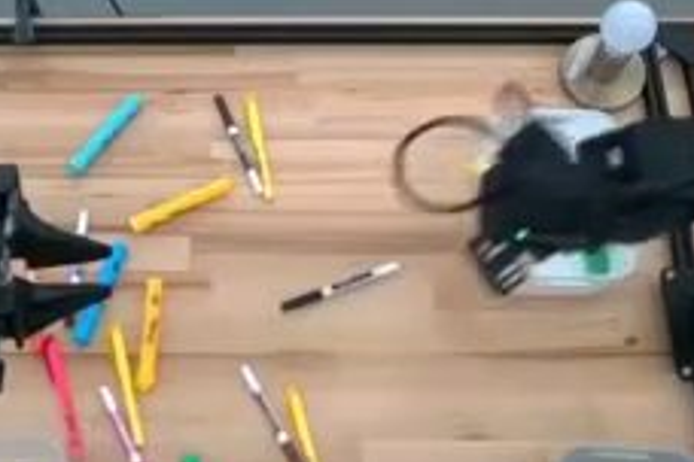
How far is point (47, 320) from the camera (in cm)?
72.3
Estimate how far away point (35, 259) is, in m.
0.765
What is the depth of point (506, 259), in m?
0.830
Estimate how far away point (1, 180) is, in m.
0.750
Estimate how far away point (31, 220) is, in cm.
73.7
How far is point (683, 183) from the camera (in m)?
0.663
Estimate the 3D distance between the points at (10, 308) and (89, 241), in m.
0.089
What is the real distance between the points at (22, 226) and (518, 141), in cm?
41.3
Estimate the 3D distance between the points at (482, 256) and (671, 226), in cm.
18.6
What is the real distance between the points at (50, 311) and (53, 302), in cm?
1.6
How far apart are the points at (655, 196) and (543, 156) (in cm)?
16.0
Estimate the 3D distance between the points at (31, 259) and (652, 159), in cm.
47.1
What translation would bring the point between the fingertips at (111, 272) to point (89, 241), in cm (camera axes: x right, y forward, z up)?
-1.7, 0.6, 2.3
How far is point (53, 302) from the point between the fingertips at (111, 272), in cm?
5.2
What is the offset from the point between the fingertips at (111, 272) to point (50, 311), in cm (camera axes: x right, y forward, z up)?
-4.2, -1.9, -2.8
